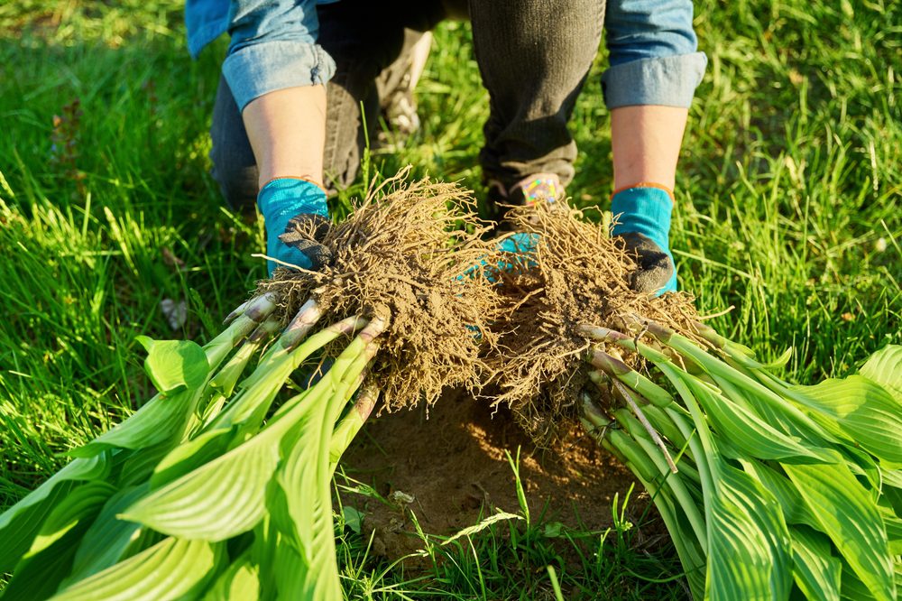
**Question:** How far does the camera sit from the tangled root at (x=407, y=287)?
**Answer:** 1.2 m

**Question:** Across, is the tangled root at (x=407, y=287) bigger than 0.1 m?
**Answer:** yep

**Question:** What distance is the glove cuff at (x=290, y=199) from the camera at?
**Answer:** 1.3 m

